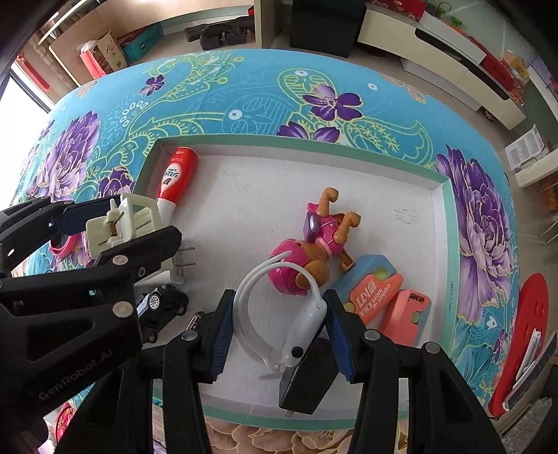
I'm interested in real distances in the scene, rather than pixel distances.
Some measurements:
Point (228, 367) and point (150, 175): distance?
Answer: Between point (228, 367) and point (150, 175), the distance is 18.5 centimeters.
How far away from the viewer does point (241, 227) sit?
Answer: The range from the camera to point (241, 227) is 17.4 centimeters.
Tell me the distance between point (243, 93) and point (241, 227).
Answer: The straight-line distance between point (243, 93) and point (241, 227) is 15.6 centimeters.
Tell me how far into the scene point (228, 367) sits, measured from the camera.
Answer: From where the picture was taken, point (228, 367) is about 15.2 centimeters away.
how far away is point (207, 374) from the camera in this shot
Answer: Point (207, 374) has a depth from the camera of 6.0 centimeters.
